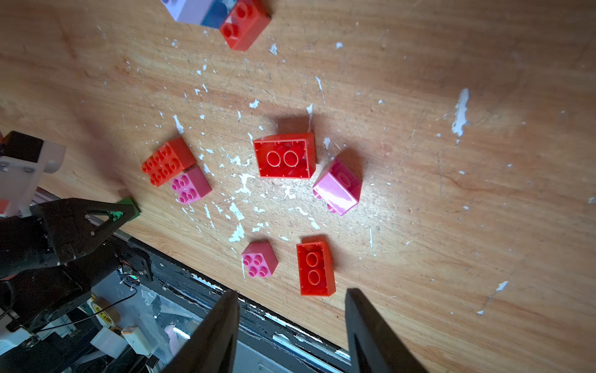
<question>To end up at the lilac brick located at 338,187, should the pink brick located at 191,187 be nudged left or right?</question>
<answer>right</answer>
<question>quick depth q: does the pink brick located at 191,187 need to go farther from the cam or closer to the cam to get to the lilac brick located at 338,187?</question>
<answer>closer</answer>
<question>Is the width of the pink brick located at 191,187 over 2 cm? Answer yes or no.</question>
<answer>yes</answer>
